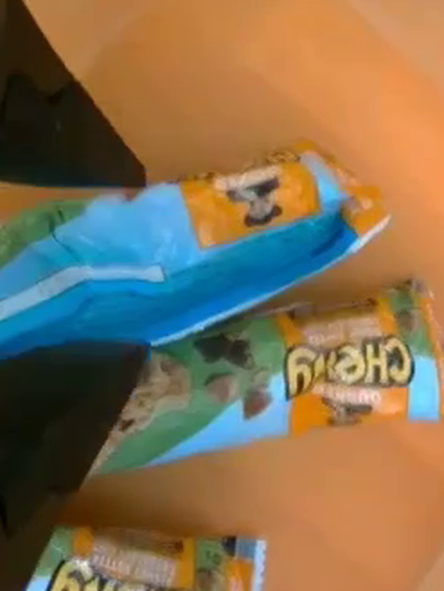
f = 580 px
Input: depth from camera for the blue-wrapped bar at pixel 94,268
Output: About 0.126m.
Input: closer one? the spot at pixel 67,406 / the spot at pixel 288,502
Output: The spot at pixel 67,406.
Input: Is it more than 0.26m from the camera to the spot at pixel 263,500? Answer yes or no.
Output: No.
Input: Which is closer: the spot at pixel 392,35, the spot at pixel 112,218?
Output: The spot at pixel 112,218.
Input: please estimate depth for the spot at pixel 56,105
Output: About 0.065m.
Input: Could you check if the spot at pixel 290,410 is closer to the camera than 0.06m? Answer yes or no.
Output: No.
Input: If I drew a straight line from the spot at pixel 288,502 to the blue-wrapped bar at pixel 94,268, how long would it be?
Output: About 0.087m.
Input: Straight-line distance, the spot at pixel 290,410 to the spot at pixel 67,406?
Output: About 0.074m.
